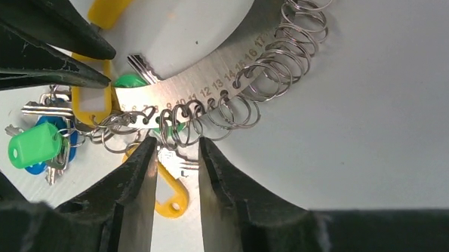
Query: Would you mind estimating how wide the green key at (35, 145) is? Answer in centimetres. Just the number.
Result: 2.1
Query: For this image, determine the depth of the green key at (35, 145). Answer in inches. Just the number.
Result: 7.7
